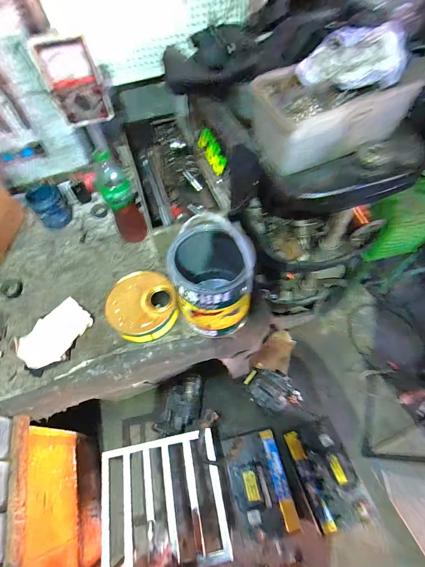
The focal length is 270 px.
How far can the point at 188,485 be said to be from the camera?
2.617ft

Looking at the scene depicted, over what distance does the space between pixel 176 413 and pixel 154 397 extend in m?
0.138

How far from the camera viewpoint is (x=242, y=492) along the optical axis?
78.1 centimetres

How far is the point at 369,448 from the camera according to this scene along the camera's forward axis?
3.285 feet

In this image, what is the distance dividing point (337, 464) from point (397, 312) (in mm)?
809

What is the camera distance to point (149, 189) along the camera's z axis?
0.842 m

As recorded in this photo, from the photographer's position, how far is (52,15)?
25.97 inches

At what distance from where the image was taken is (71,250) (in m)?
0.809

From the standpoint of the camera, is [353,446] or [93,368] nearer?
[93,368]

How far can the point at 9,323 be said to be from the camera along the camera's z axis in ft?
2.277

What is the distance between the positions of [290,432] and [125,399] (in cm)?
63.5

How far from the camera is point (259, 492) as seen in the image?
0.758 metres

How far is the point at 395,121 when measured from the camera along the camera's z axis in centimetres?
51.6

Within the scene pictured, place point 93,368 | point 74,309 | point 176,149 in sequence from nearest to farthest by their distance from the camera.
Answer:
point 93,368
point 74,309
point 176,149

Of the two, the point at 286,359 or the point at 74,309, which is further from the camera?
the point at 286,359

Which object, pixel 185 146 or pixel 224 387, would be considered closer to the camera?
pixel 185 146

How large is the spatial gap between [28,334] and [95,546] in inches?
25.92

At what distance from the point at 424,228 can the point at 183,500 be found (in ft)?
3.515

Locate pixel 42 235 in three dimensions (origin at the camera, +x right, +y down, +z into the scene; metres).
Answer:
(-0.520, -0.148, 0.841)

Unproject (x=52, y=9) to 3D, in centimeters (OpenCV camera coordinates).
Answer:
(-38.1, -65.0, 65.2)

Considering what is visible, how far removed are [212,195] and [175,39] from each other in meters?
0.454

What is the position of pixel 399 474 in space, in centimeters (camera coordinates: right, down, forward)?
(62.9, 64.1, 92.5)

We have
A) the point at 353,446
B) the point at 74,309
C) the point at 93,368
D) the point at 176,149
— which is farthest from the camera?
the point at 353,446
